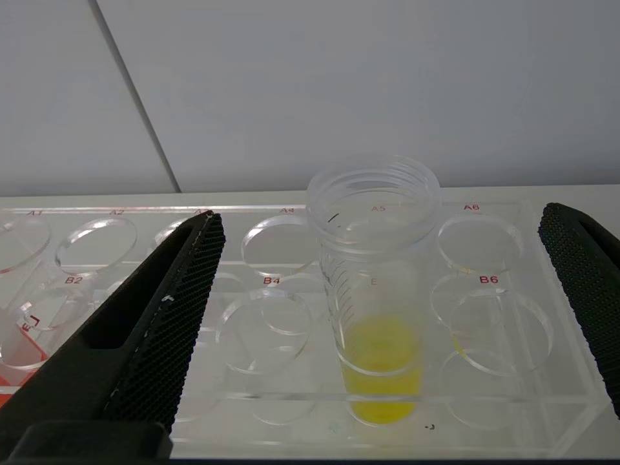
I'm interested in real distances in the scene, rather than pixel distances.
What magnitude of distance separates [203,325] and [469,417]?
0.131 metres

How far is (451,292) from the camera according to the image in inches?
8.24

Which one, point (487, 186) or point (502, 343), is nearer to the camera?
point (502, 343)

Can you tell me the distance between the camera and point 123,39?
0.808ft

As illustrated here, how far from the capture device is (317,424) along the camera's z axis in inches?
6.87

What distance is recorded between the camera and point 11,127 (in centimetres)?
29.8

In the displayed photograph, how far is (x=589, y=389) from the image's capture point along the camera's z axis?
17.2cm

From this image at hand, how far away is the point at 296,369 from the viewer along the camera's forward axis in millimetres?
188

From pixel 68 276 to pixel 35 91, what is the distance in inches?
4.64

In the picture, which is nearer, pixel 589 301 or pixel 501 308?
pixel 589 301

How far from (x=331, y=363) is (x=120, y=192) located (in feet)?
0.740

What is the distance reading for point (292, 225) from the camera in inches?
10.32

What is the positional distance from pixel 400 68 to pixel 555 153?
0.122 m

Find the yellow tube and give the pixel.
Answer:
[376,283]

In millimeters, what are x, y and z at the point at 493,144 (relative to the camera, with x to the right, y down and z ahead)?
(121, -58, 267)

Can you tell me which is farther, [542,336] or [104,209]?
[104,209]

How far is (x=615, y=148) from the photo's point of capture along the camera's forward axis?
0.259m

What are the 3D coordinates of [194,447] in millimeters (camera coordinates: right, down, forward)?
(-48, 90, 179)
